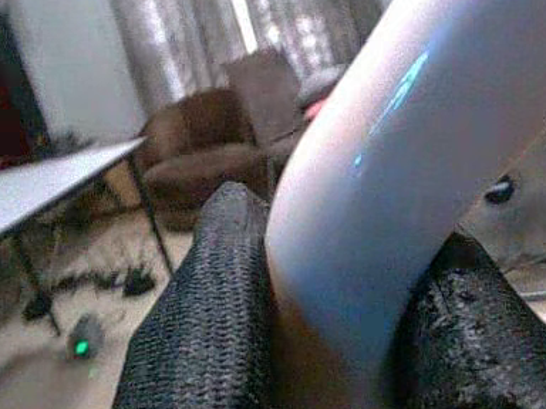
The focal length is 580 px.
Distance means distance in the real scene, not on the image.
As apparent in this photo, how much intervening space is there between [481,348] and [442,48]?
3.3cm

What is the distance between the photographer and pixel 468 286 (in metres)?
0.068

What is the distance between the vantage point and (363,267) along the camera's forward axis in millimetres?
69

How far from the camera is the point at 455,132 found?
0.216 ft

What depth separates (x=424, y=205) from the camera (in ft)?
0.222

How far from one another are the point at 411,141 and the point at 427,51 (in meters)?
0.010

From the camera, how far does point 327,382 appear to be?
75 mm

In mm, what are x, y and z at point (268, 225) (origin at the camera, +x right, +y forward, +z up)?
(-1, 78, -3)

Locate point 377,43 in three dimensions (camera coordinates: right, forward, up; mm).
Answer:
(13, 70, 20)

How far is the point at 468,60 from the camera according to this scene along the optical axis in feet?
0.210

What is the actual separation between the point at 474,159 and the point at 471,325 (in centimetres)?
1.9

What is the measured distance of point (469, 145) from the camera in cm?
6.7

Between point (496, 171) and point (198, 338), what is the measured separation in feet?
0.131

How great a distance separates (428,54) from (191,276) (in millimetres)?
38

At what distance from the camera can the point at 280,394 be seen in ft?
0.250

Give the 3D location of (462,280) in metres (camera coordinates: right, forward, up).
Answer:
(0.023, 0.069, -0.009)

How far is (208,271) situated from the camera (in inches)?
2.75

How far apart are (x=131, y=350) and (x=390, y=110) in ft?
0.133
